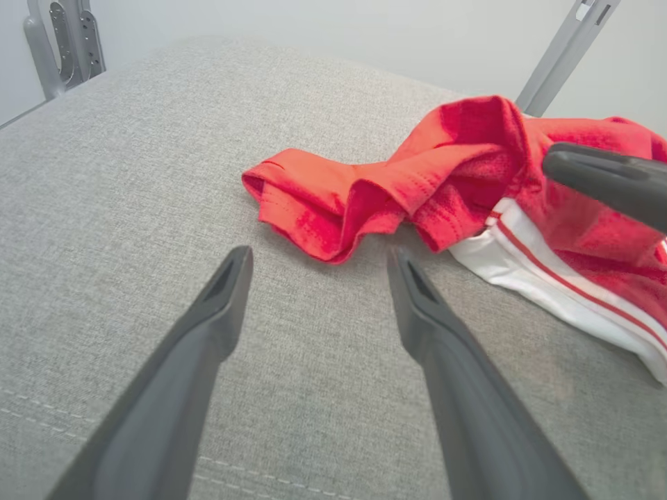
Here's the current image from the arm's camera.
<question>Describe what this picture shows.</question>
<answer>Two dark gripper fingers point across a grey fabric-covered surface toward a crumpled red cloth with a white, red-striped band, while another dark part reaches in from the right.</answer>
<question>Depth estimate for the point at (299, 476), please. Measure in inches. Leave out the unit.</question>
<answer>5.6</answer>
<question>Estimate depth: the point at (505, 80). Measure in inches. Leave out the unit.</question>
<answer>28.1</answer>
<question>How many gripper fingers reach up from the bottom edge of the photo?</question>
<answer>Two gripper fingers reach up from the bottom edge.</answer>
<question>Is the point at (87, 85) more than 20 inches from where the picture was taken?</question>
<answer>no</answer>
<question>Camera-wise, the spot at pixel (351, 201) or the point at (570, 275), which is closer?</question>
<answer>spot at pixel (351, 201)</answer>
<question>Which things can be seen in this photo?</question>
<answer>A crumpled red cloth with a white striped band, a grey fabric surface, dark gripper fingers, another dark rod-like part at the right, metal fittings and a pale wall are in view.</answer>
